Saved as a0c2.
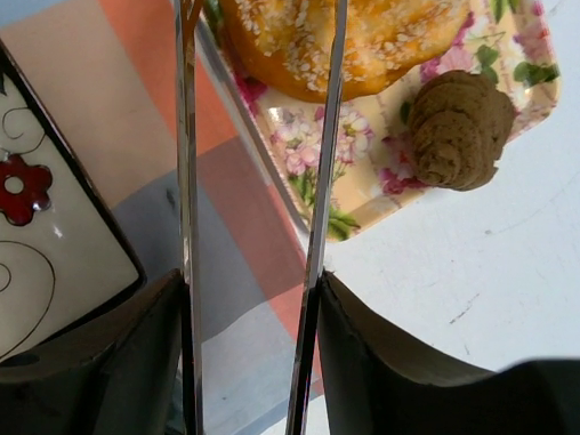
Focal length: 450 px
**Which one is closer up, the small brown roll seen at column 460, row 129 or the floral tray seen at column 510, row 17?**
small brown roll

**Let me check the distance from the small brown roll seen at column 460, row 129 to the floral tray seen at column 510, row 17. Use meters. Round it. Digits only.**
0.13

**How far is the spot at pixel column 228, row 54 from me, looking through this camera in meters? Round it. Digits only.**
0.26

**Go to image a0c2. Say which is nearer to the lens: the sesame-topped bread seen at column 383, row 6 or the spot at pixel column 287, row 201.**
sesame-topped bread seen at column 383, row 6

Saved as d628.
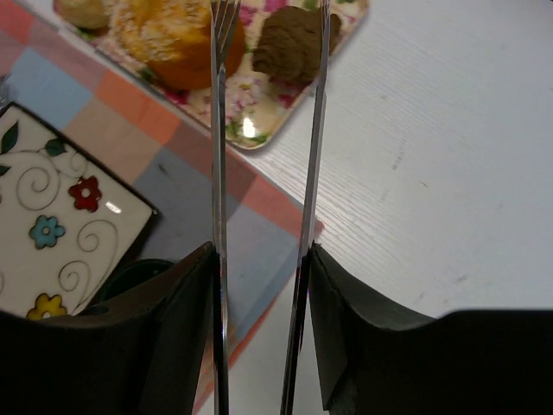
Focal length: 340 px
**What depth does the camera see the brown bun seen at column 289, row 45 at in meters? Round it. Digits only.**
0.29

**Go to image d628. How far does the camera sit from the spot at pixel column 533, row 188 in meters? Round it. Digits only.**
0.32

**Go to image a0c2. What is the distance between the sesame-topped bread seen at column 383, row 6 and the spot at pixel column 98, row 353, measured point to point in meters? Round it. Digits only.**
0.19

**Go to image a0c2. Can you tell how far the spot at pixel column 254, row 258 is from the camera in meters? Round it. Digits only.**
0.28

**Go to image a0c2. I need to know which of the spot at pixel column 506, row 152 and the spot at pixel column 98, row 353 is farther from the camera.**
spot at pixel column 506, row 152

